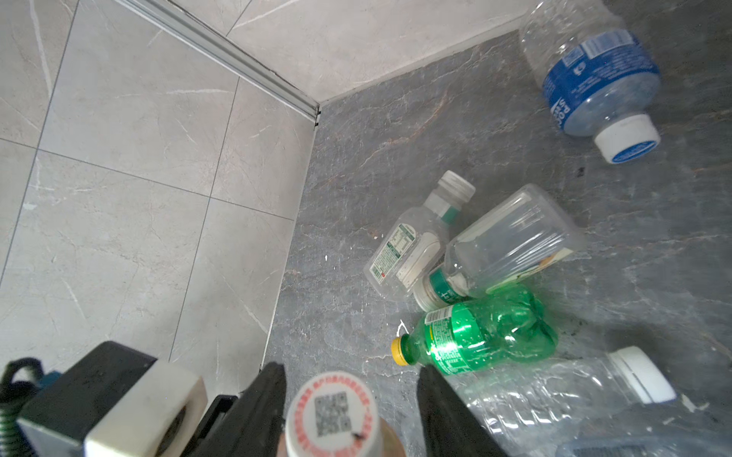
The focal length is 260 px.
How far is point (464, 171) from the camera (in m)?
0.329
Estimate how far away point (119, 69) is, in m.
0.454
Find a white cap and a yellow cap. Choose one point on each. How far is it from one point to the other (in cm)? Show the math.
White cap: pixel (629, 137), depth ≈ 19.2 cm
Yellow cap: pixel (397, 354), depth ≈ 30.1 cm
Offset across the image ≈ 25.4 cm
Depth offset = 30.1 − 19.2 = 10.9 cm
Straight-line distance = √(offset across the image² + depth offset²) = √(25.4² + 10.9²) = 27.6 cm
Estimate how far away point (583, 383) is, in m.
0.217
